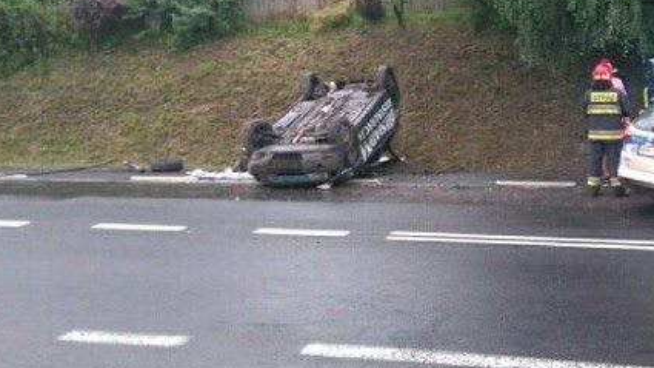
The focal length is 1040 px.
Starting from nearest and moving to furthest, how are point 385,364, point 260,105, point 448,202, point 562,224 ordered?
point 385,364 → point 562,224 → point 448,202 → point 260,105

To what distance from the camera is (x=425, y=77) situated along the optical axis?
2027 cm

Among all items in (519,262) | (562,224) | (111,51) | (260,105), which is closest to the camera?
(519,262)

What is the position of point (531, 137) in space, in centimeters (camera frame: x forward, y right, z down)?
(1760, 352, -79)

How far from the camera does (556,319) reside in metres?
7.77

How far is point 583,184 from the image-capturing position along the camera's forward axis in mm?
14876

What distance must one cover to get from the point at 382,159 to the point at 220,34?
8.78m

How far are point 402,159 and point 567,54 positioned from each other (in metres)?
3.32

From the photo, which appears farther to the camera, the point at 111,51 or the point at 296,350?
the point at 111,51

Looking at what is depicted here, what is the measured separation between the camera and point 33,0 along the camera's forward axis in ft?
86.8

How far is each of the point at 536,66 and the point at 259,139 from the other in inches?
237

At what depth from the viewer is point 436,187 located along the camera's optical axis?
15330 millimetres

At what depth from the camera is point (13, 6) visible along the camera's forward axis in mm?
26196

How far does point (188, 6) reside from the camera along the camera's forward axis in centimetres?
2444

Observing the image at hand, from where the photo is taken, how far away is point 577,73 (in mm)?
18634

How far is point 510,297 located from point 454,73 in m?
12.0

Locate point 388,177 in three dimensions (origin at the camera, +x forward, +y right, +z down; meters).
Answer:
(16.61, 0.99, -0.10)

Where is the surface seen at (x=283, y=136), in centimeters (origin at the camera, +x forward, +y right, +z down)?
(1629, -66, -74)

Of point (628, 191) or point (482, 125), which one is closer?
point (628, 191)

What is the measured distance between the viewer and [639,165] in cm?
1191

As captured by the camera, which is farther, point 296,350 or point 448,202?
point 448,202

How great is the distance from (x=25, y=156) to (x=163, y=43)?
4610 millimetres

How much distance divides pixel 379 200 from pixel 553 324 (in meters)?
6.56
